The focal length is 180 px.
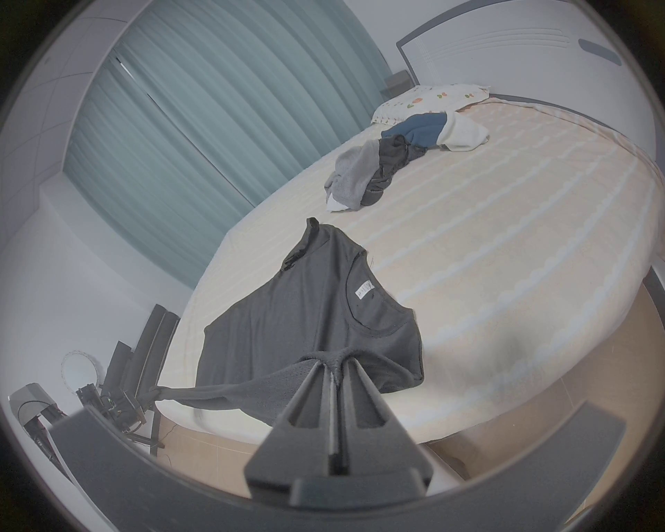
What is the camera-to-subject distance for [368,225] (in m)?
0.398

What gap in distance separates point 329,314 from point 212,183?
178.9cm

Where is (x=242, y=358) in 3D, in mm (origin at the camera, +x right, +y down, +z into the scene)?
(-203, 210, 357)

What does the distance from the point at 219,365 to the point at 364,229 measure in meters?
0.505

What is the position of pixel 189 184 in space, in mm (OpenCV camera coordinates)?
(-1364, -792, 1349)

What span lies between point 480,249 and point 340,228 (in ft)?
1.030

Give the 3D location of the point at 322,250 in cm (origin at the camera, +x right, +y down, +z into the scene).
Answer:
(-2.2, -3.8, 42.2)

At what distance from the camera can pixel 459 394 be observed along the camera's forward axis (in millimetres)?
139

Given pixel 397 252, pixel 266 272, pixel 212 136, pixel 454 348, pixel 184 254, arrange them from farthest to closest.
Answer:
pixel 184 254
pixel 212 136
pixel 266 272
pixel 397 252
pixel 454 348

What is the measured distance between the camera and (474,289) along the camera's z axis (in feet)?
0.630

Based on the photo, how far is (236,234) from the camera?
4.207 feet

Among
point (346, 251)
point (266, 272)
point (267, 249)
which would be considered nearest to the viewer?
point (346, 251)

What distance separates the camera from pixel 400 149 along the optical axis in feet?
1.452

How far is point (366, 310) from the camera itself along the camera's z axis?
268 millimetres

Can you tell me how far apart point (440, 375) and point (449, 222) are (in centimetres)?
24.2

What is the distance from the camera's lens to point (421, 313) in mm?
219

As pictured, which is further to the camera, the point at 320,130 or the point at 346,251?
the point at 320,130

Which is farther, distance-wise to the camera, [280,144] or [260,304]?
[280,144]

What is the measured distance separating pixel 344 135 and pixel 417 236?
4.835ft

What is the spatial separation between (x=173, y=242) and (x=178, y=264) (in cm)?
35.9

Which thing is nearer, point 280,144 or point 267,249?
point 267,249

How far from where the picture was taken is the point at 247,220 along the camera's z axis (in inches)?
52.14

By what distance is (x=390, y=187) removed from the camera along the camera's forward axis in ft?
1.443
